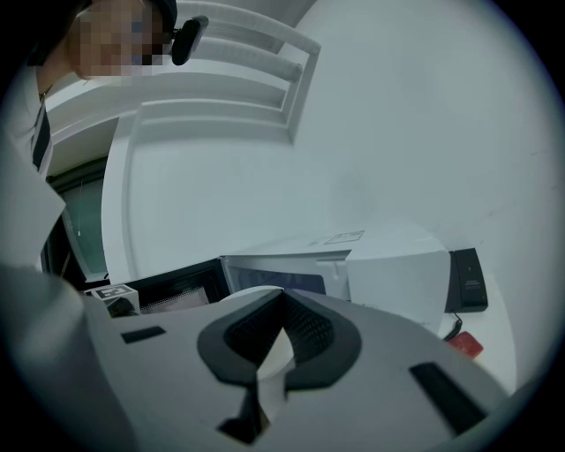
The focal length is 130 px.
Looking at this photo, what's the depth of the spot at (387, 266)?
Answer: Approx. 8.2 centimetres
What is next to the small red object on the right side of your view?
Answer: A black box-shaped object is next to it, just above it in the view.
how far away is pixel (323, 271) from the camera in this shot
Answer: Approx. 15.0 centimetres
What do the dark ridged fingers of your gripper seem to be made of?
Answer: They seem to be made of black rubber or a flexible plastic.
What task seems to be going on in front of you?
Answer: It isn't clear what the task is, but a person is nearby and your gripper doesn't seem to be holding a recognizable object.
